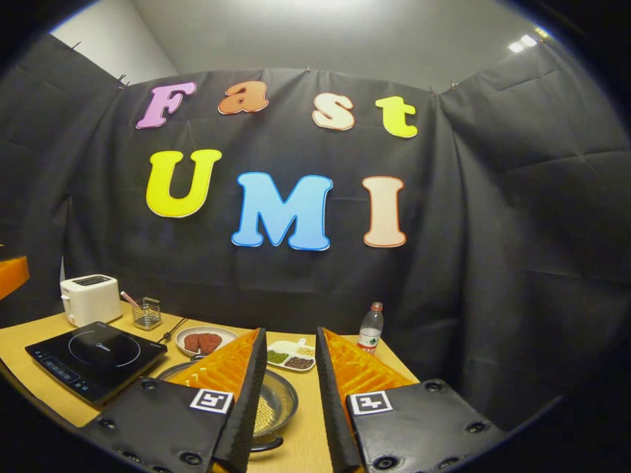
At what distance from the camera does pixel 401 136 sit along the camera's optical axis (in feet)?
2.967

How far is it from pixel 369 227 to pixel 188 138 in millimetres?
865

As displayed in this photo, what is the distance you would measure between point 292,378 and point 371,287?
48.3 cm

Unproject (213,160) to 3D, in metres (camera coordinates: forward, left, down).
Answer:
(0.822, 0.399, -0.344)

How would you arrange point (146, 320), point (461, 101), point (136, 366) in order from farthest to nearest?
point (461, 101) → point (146, 320) → point (136, 366)

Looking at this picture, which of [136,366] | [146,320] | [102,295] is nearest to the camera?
[136,366]

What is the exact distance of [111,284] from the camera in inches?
21.17

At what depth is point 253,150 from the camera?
84.6 centimetres

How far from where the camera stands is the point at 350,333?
2.737 feet

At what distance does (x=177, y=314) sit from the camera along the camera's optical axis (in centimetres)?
77.3

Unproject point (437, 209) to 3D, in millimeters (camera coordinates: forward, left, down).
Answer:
(847, -492, -117)

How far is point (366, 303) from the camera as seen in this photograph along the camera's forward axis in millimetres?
849

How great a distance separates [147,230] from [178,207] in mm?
182

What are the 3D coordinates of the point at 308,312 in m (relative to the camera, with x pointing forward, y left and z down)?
(0.828, 0.022, 0.320)

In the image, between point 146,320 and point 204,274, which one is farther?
point 204,274

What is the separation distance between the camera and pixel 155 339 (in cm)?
52.2

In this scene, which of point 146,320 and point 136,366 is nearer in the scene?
point 136,366

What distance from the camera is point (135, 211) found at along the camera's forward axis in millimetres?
767

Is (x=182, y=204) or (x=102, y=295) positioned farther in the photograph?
(x=182, y=204)

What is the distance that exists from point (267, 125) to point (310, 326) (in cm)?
92.9

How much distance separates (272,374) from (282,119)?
1024 mm

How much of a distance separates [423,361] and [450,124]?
48.18 inches

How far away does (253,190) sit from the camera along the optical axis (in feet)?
2.728
